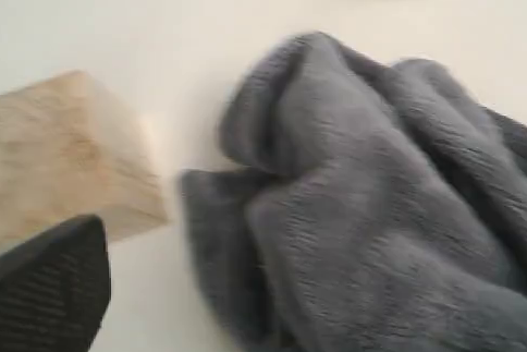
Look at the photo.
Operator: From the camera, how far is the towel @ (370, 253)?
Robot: 241 mm.
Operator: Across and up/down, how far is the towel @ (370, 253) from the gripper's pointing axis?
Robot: Right 22 mm, down 61 mm.
